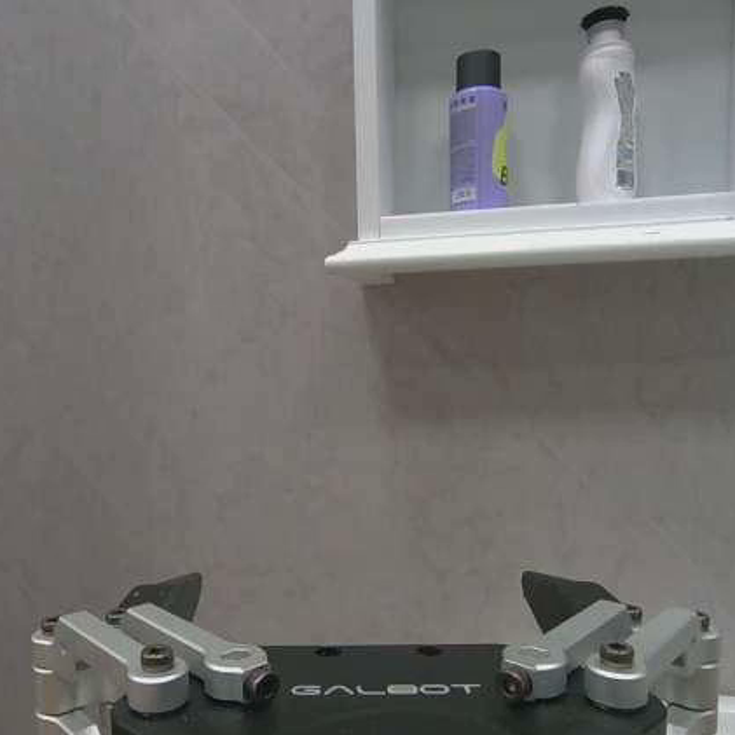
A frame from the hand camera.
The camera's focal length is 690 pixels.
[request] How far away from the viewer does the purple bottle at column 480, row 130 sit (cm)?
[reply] 44.6 cm.
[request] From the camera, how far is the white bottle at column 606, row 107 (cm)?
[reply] 43.2 cm.
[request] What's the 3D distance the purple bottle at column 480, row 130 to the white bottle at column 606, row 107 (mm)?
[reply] 79 mm.
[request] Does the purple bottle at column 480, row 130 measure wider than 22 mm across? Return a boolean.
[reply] True
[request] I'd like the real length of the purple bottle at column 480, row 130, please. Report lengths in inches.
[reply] 4.0 in.
